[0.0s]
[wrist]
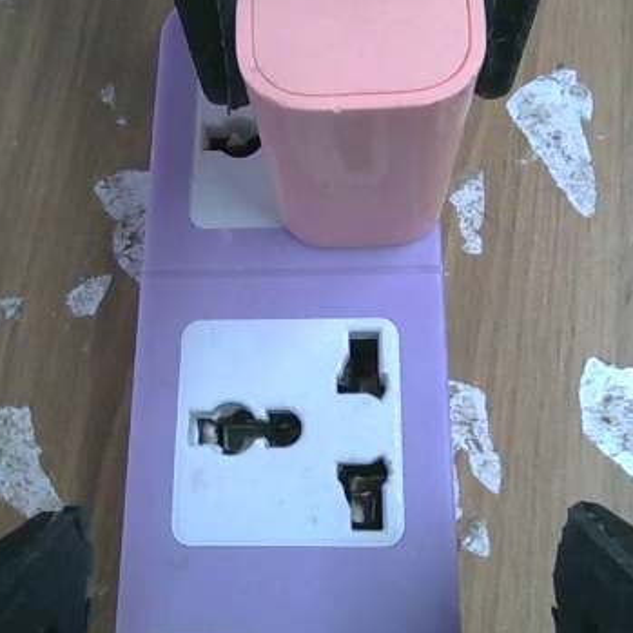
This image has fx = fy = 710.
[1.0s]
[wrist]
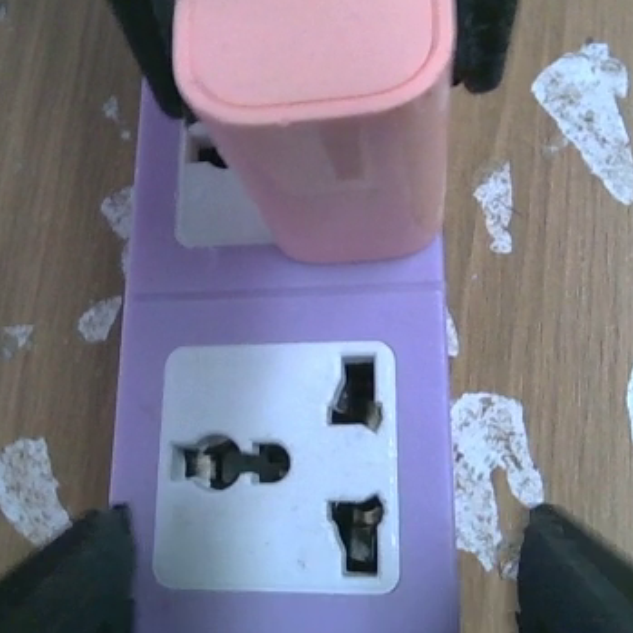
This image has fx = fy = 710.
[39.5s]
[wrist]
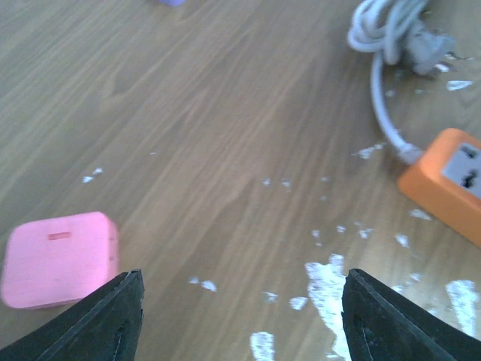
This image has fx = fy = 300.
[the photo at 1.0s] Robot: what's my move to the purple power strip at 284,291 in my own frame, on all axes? 0.6cm left; 2.8cm up; 2.3cm forward.
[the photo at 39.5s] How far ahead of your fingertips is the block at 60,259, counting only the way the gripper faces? 7.3cm.
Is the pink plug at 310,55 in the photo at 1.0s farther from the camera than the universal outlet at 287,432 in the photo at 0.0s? No.
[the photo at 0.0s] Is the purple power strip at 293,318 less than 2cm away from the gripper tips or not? No.
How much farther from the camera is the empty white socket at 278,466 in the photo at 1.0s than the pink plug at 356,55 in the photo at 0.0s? 2.2cm.
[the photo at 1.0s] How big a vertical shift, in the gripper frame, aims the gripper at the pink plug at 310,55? 6.4cm up.
